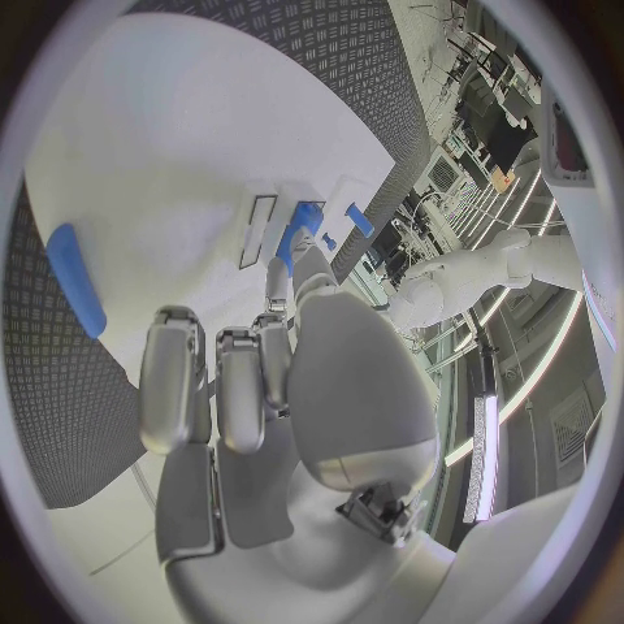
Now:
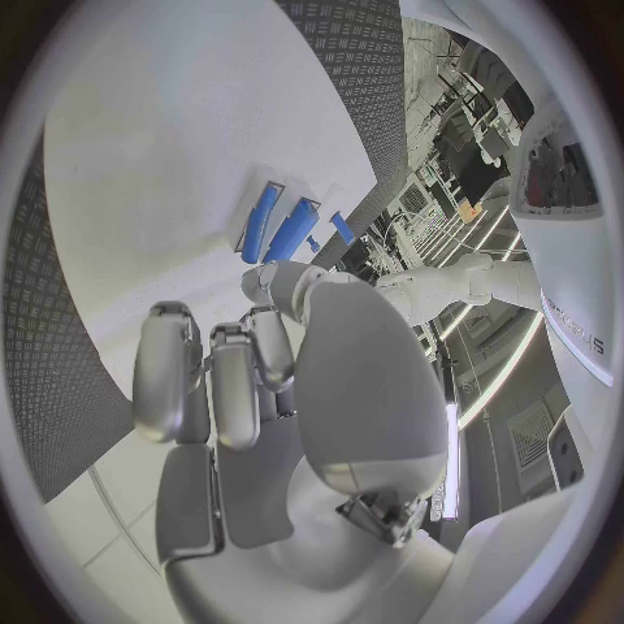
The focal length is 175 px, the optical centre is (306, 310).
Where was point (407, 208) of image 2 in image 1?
[437, 184]
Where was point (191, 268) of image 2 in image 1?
[202, 289]
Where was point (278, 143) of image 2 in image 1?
[261, 153]
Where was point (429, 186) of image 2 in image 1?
[458, 157]
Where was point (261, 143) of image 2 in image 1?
[242, 160]
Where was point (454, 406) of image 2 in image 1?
[494, 397]
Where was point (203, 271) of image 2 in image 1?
[214, 289]
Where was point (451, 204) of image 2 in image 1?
[483, 174]
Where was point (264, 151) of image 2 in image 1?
[247, 166]
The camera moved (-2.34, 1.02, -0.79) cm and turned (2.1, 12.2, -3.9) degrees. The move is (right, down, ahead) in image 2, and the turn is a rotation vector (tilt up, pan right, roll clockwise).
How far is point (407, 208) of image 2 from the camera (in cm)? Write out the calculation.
Match in image 1: (437, 184)
Lens distortion: too large to triangulate
Depth by eye ≈ 202.7 cm
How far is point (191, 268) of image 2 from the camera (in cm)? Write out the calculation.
Match in image 1: (202, 289)
Lens distortion: too large to triangulate
Depth by eye ≈ 12.2 cm
